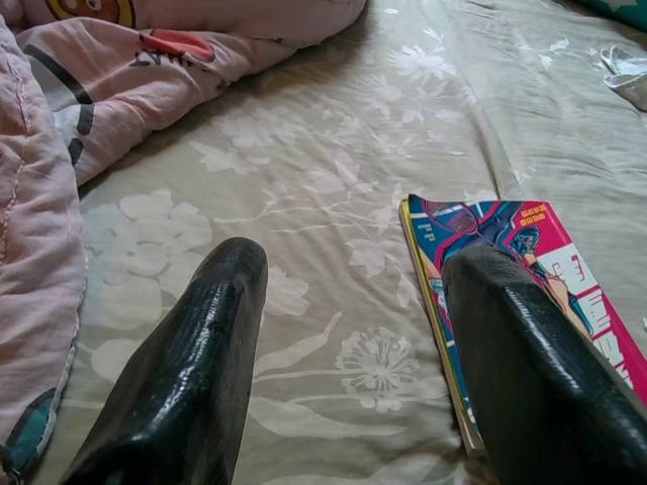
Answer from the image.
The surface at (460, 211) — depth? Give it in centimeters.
37.2cm
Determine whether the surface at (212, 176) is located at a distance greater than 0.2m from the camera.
Yes
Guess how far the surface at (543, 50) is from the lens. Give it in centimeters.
67.4cm
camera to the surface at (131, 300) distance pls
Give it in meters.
0.269m
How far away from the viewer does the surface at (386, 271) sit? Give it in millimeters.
326mm
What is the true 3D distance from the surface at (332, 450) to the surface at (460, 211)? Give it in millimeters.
235mm
